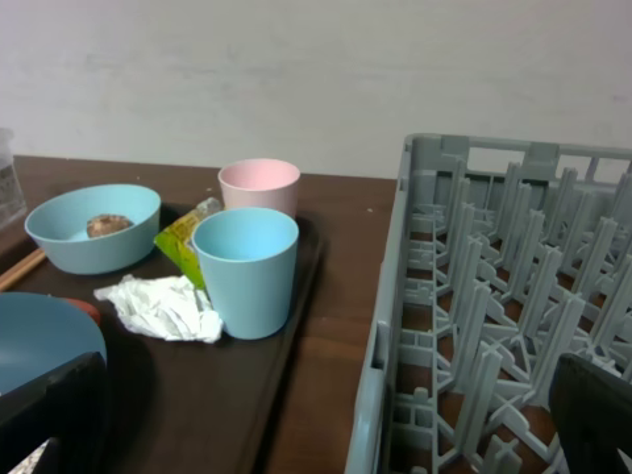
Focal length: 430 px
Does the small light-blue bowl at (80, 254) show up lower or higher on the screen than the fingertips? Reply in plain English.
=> The small light-blue bowl at (80, 254) is higher in the photo.
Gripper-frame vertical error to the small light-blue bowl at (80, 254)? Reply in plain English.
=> You'd move 10.0 cm down.
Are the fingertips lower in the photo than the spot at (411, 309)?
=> Yes.
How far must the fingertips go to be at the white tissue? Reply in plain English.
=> 26.4 cm, roughly.
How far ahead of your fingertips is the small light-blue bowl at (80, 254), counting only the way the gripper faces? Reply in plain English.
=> Approx. 25.9 cm.
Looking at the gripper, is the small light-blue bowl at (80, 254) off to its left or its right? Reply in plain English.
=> From what I can see, left.
